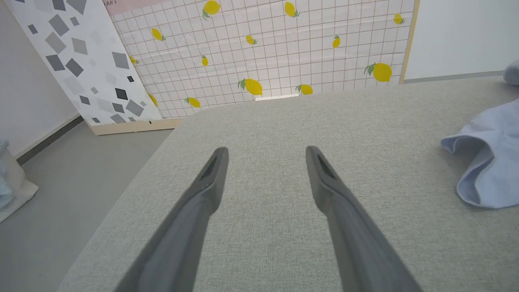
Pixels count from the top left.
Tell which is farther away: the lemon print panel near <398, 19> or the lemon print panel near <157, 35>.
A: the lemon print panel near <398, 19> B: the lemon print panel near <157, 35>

B

